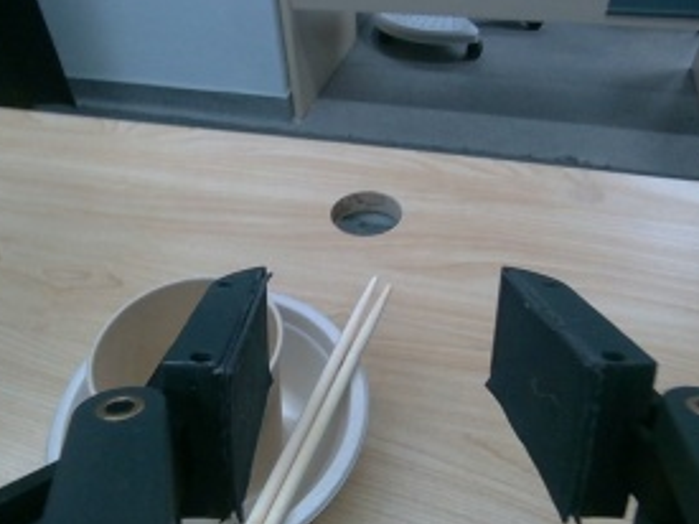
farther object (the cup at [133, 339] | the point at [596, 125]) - The point at [596, 125]
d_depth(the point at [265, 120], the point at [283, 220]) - 52.0 inches
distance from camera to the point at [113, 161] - 18.3 inches
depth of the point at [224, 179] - 17.2 inches
